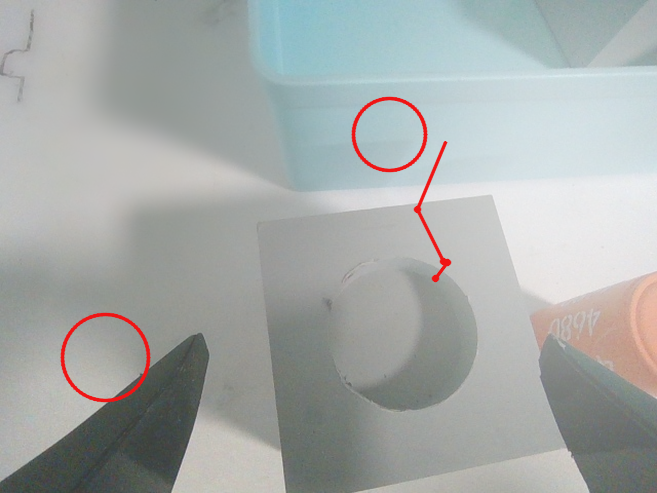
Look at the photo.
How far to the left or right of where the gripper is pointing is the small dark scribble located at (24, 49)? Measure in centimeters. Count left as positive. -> 20.0
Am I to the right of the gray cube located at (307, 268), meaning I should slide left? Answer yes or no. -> Yes
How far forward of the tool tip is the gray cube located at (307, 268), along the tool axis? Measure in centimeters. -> 4.0
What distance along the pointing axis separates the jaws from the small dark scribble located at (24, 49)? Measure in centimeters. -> 20.9
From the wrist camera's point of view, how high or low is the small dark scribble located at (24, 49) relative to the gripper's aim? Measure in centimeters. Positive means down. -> -5.2
